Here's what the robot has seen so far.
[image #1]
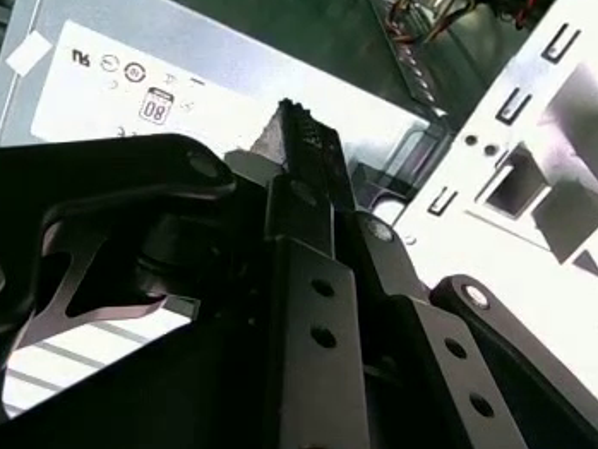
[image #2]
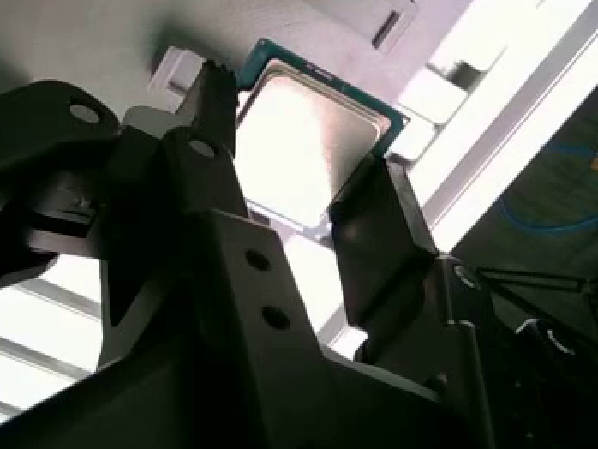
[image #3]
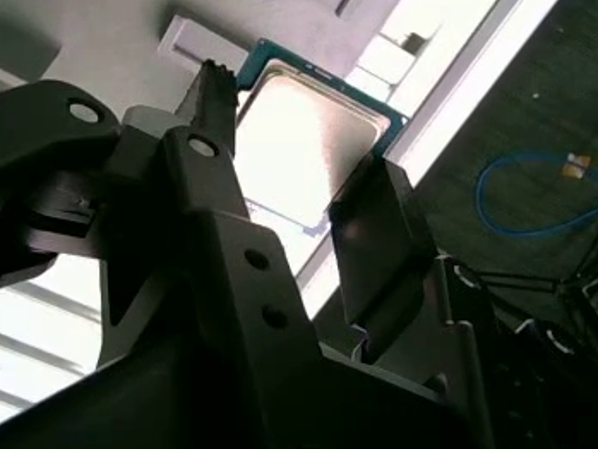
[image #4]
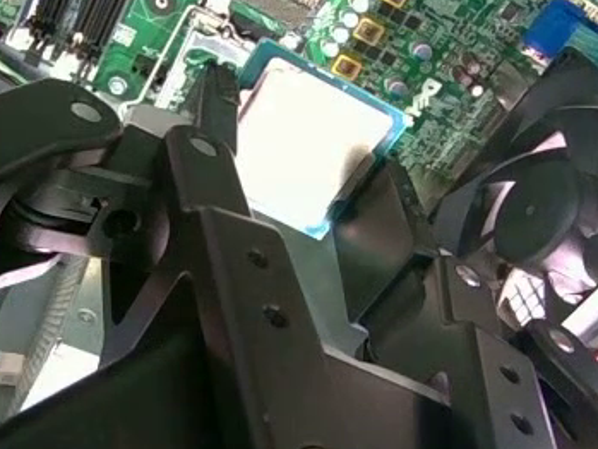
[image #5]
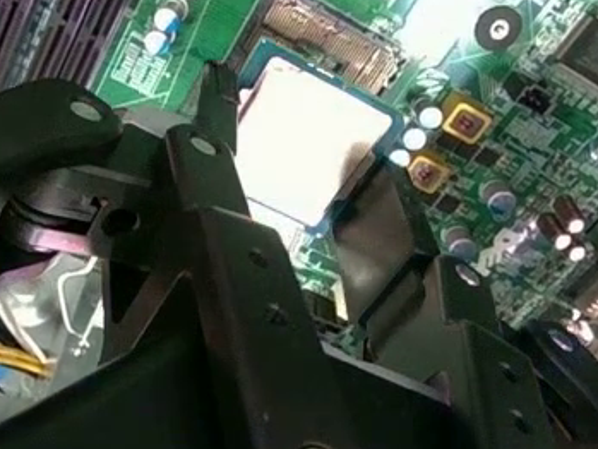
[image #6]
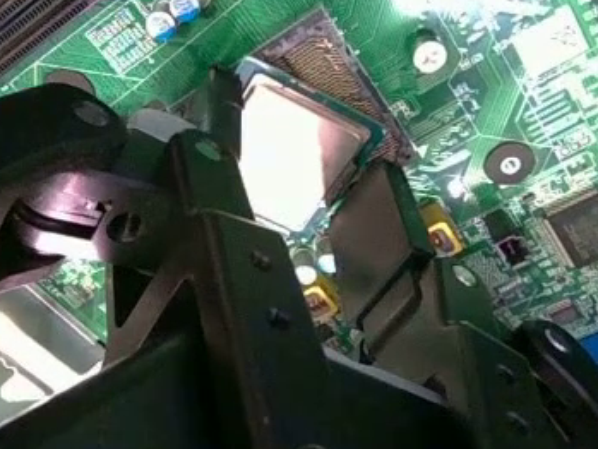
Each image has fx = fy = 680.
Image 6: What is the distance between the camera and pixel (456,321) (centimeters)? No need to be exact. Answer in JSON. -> {"result_cm": 11}
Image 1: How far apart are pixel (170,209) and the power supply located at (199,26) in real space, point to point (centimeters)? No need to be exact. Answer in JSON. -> {"result_cm": 11}
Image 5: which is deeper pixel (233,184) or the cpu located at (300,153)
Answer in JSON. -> {"result": "cpu located at (300,153)"}
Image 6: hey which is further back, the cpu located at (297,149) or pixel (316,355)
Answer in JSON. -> {"result": "cpu located at (297,149)"}
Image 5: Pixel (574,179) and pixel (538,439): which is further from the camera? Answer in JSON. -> {"result": "pixel (574,179)"}
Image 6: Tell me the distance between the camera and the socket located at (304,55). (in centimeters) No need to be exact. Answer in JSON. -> {"result_cm": 15}
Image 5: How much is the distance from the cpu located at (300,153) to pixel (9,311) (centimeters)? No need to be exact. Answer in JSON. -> {"result_cm": 12}
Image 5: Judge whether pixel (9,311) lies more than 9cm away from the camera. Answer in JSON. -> {"result": true}
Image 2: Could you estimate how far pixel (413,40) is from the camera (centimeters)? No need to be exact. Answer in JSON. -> {"result_cm": 22}
